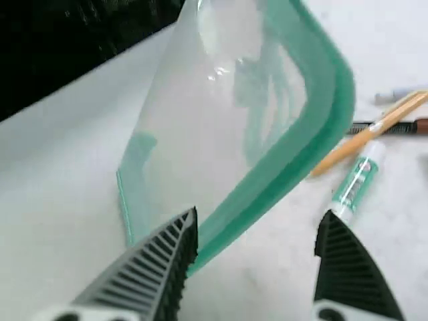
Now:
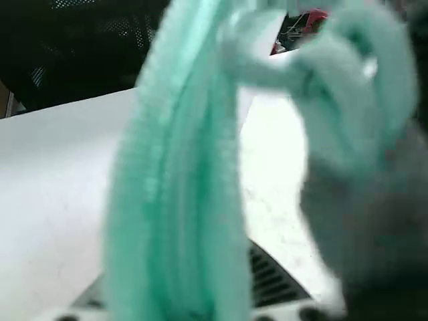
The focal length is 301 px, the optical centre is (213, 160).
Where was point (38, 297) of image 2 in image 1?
[48, 302]
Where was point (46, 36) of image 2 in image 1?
out of view
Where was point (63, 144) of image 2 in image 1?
[31, 158]
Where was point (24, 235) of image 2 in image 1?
[20, 252]
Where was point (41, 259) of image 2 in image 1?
[41, 269]
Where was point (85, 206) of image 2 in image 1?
[68, 210]
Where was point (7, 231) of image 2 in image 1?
[4, 252]
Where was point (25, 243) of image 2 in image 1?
[23, 259]
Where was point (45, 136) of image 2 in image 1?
[12, 154]
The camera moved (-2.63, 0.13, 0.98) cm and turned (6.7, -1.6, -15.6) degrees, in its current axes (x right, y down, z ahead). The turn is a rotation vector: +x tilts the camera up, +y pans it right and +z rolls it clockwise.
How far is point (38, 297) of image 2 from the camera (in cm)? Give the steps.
Same point in image 1: (48, 302)
Lens distortion: small
With the camera's turn undone = (48, 302) rotated by (-6.7, 1.6, 15.6) degrees = (12, 292)
Disparity in x = 12 - 38 = -26 px
Pixels from centre = 12 - 213 = -201 px
Depth = (focal length * move right - pixels from centre * move ahead) / disparity = (301 * (-2.63) - (-201) * 0.98) / (-26) = (-791.63 - (-196.98)) / (-26) = -594.65 / (-26) = 22.9 cm
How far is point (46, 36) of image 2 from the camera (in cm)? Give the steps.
Same point in image 1: out of view, so can't triangulate
Estimated depth: about 42.6 cm
